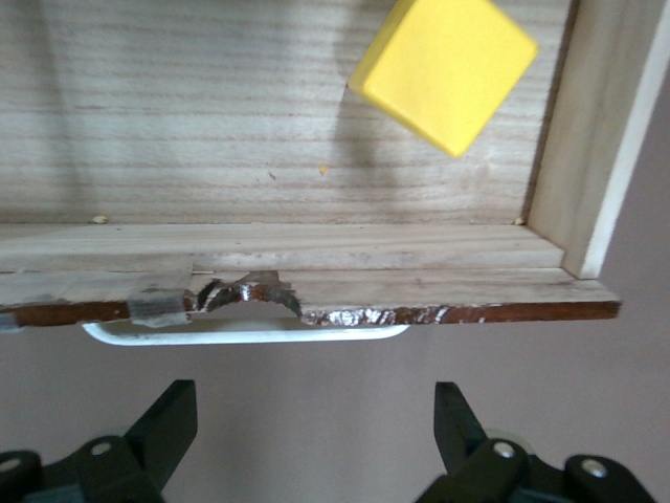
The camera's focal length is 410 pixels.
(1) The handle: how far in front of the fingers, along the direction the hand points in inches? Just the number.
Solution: 1.9
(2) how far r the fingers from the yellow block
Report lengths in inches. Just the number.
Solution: 5.6
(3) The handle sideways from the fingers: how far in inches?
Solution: left by 1.5
